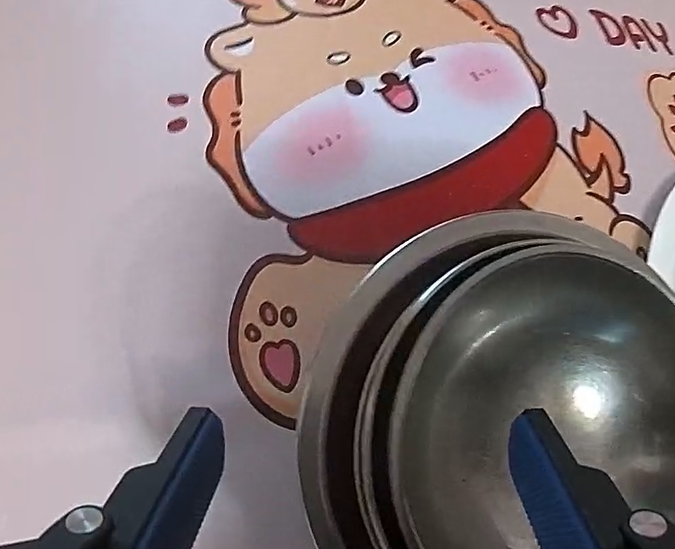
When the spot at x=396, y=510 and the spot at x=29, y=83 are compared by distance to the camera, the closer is the spot at x=396, y=510.
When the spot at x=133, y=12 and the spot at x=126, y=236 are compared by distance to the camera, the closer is the spot at x=126, y=236.
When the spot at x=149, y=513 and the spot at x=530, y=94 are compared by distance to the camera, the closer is the spot at x=149, y=513.
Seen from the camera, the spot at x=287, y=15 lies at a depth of 249 mm.
